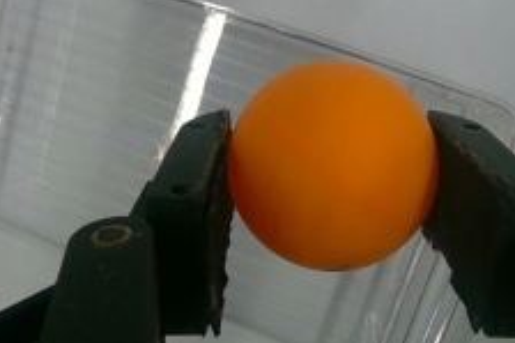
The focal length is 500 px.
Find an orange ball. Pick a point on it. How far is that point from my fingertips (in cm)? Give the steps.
Where the fingertips would meet: pixel (327, 153), depth ≈ 11.4 cm
Orange ball: pixel (334, 150), depth ≈ 7.6 cm
Ahead = object depth - fingertip depth = 7.6 - 11.4 = -3.8 cm
Right of the fingertips ≈ -0.2 cm
Down from the fingertips ≈ -0.3 cm
Distance = √(ahead² + right² + down²) = √((-3.8)² + (-0.2)² + (-0.3)²) = 3.8 cm
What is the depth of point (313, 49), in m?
0.242
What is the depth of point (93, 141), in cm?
27.6
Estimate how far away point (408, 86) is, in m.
0.235
